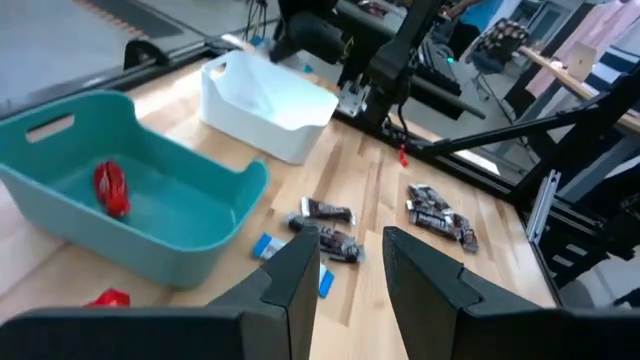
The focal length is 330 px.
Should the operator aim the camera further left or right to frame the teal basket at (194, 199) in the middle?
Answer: left
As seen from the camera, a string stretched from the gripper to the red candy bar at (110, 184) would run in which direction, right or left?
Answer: left
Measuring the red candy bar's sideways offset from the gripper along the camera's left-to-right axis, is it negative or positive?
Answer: negative
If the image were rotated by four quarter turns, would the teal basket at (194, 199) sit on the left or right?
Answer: left
